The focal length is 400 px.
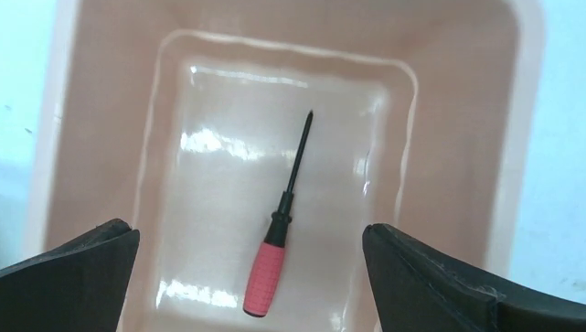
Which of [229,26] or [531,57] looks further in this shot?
[229,26]

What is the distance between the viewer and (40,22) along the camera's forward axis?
0.987ft

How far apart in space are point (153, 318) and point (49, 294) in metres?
0.254

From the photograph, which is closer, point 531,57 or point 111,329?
point 111,329

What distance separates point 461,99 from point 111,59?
189 millimetres

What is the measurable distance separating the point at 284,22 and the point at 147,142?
126 mm

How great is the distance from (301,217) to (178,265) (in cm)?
10.6

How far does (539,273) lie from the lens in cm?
33.2

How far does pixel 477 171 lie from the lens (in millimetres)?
203

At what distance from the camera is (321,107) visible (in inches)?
12.48

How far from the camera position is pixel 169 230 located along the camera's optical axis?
12.16 inches

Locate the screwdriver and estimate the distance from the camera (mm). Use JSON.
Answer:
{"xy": [280, 224], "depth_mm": 305}

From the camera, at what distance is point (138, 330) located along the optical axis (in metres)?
0.301

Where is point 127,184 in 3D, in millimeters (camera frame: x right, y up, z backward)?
(-113, -12, -261)

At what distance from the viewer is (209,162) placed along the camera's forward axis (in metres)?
0.311

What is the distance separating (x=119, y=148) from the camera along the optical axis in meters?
0.239

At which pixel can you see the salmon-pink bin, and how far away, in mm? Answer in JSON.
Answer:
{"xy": [511, 123], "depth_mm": 185}

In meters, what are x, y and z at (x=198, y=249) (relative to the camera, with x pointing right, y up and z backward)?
(-0.076, -0.067, -0.311)

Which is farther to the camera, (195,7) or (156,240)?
(156,240)
